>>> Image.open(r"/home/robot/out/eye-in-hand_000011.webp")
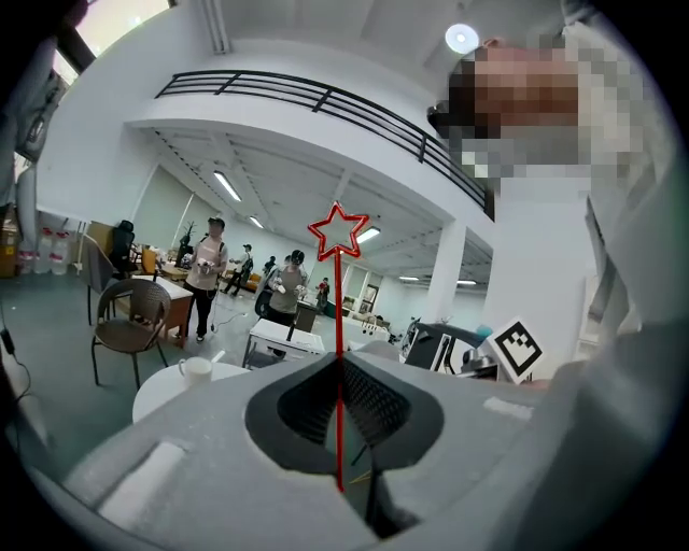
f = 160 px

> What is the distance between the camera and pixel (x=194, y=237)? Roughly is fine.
3.8m.
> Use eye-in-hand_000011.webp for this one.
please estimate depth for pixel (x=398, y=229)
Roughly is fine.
3.3m.
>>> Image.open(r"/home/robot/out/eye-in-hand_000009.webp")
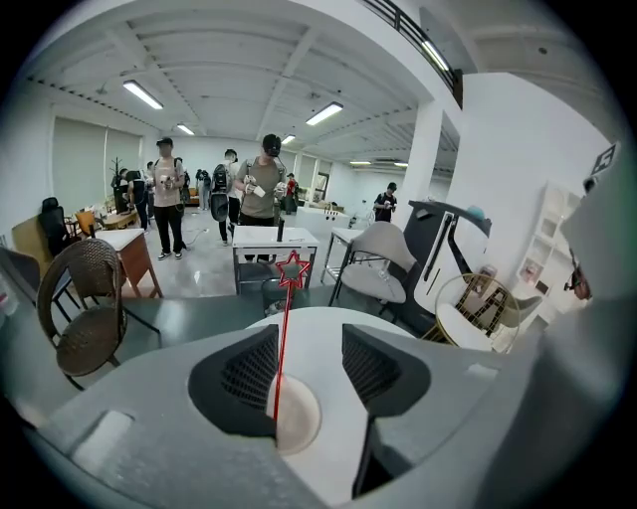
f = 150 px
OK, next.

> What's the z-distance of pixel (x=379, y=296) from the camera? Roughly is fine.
0.8m.
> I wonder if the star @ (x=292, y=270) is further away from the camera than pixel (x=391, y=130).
No.
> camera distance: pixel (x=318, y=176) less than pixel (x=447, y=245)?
No.
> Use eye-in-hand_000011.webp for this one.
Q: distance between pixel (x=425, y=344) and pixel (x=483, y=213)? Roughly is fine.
2.3m.
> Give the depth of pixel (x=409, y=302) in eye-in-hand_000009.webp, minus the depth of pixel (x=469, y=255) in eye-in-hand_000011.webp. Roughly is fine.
-1.9m.
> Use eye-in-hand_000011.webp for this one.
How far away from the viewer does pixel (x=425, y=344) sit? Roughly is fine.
1.2m.
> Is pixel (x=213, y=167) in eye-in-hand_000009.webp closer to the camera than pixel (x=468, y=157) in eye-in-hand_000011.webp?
No.
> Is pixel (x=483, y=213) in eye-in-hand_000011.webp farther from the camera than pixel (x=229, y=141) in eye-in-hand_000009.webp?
No.
